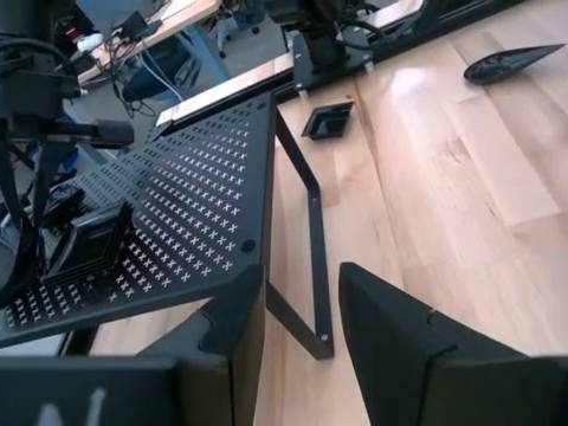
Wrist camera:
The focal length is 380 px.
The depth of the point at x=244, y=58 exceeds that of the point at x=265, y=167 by 284.8 centimeters.
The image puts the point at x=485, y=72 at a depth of 45.4 centimeters.
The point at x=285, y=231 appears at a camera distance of 44.0 centimeters.
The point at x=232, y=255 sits 24.4 centimeters from the camera.
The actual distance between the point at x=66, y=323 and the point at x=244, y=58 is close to 317.4 centimeters.
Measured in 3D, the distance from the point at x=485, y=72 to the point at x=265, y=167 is 32.3 centimeters.
